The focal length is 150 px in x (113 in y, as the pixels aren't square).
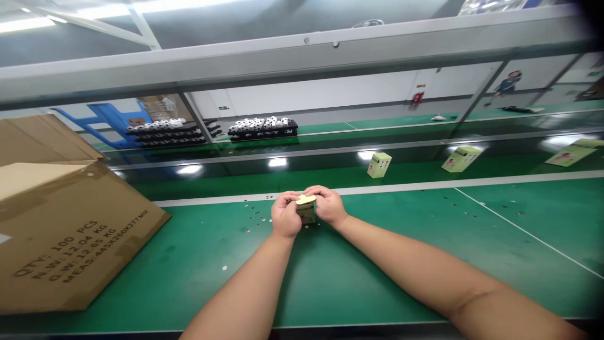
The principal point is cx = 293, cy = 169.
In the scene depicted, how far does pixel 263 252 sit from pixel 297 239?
0.117m

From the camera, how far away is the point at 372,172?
1.912ft

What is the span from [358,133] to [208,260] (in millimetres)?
1350

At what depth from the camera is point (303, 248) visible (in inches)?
13.98

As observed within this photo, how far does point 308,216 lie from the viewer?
15.43 inches

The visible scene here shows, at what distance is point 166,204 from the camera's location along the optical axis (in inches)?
22.04

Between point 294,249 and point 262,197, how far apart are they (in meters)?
0.245

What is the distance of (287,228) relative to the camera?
303mm

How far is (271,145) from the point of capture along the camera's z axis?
4.133 ft

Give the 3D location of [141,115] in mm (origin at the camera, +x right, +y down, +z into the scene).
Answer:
(-1286, -611, 1245)

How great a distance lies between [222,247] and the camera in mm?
387

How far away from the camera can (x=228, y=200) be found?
0.544 meters

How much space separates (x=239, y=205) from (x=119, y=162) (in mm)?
1563

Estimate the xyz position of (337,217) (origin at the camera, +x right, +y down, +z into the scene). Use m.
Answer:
(0.097, 0.137, 0.320)

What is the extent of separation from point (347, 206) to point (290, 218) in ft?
0.827

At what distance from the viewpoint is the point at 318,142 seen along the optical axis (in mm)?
1251

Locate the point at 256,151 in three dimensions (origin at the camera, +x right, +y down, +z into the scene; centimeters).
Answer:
(-32.9, -21.8, 130.4)

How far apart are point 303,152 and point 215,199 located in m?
0.660
